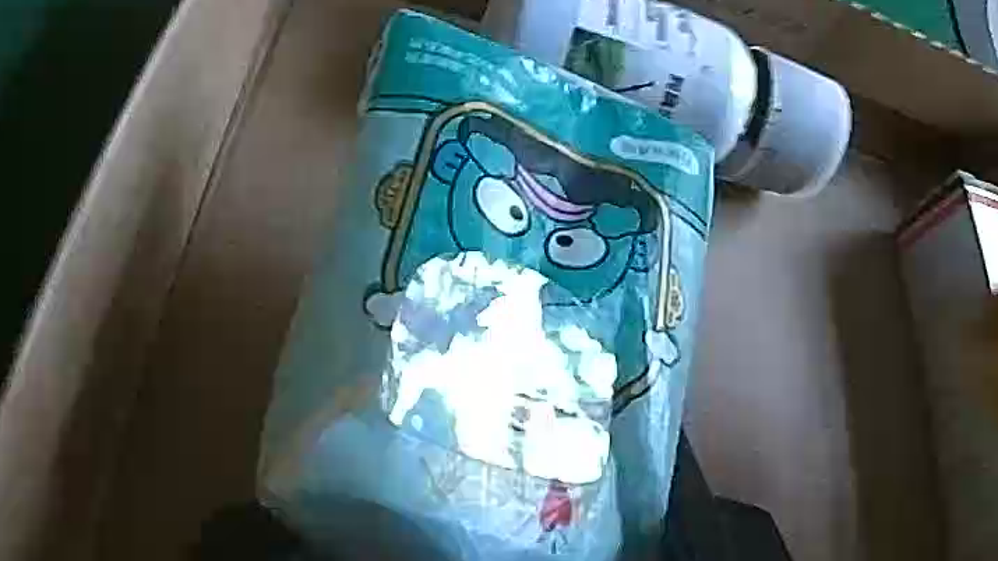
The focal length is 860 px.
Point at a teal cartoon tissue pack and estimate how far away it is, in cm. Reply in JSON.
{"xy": [479, 388], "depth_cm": 9.0}
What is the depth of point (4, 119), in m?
0.15
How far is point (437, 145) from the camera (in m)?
0.11
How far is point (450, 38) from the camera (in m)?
0.12
